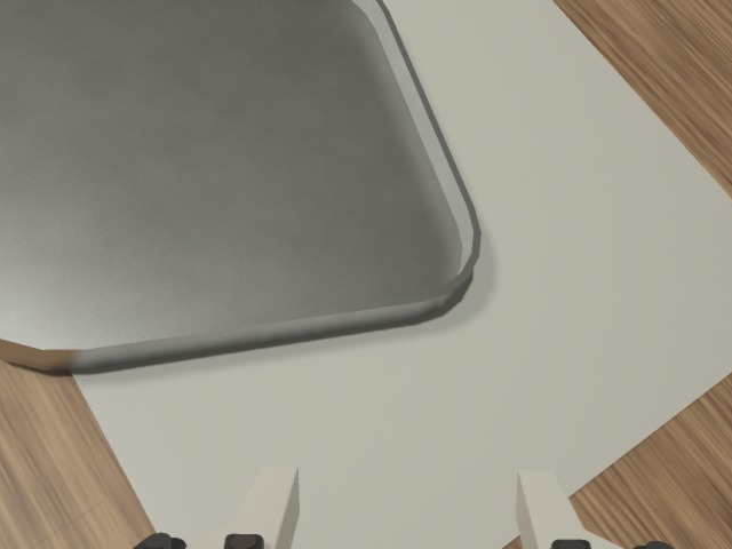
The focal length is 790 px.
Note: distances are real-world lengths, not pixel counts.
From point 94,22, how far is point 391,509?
0.669 ft

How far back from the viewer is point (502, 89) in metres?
0.346

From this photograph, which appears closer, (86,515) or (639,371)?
(86,515)

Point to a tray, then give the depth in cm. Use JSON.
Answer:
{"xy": [182, 175], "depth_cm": 26.8}

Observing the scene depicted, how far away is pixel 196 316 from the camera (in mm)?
242

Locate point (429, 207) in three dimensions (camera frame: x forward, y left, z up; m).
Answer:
(0.293, -0.024, 0.025)

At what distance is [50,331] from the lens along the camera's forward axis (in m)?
0.227

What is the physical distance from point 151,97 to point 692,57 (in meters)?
0.281

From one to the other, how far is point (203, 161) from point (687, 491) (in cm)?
20.1

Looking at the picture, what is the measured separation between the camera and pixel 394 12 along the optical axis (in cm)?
35.2

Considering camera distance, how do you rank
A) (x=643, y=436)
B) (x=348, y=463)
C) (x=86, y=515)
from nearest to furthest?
(x=86, y=515) < (x=348, y=463) < (x=643, y=436)

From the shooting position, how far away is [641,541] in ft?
0.818

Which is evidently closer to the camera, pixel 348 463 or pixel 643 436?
pixel 348 463

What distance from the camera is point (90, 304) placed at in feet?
0.768

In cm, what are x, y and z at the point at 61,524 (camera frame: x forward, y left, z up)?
(20.4, 7.8, -6.4)

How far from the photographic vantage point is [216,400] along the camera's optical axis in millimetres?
233

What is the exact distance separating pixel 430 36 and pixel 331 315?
16.5cm

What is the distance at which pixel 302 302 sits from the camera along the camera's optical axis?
25.5 centimetres
